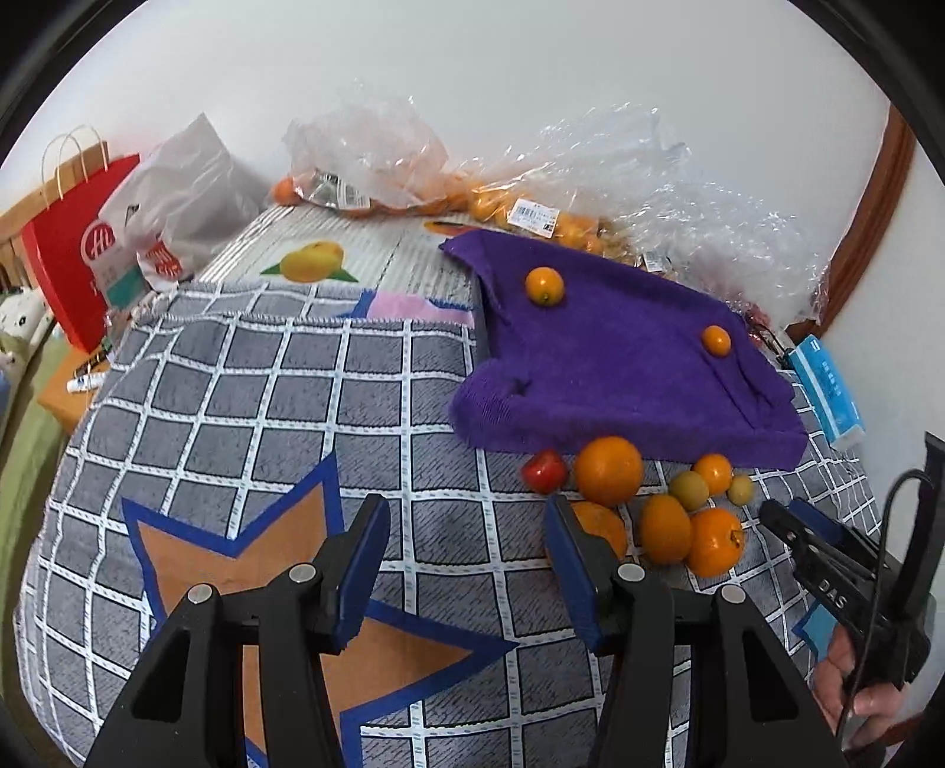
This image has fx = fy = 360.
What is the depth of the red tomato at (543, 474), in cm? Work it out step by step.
Physical size ≈ 2.4 cm
Edges: (528, 489), (561, 458)
Size in the image = sqrt((561 - 528)^2 + (489 - 458)^2) = 45 px
Depth = focal length * physical size / size in the image = 360 * 2.4 / 45 = 19.2 cm
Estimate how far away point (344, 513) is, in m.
0.163
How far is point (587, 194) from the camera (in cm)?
37.9
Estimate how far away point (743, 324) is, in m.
0.380
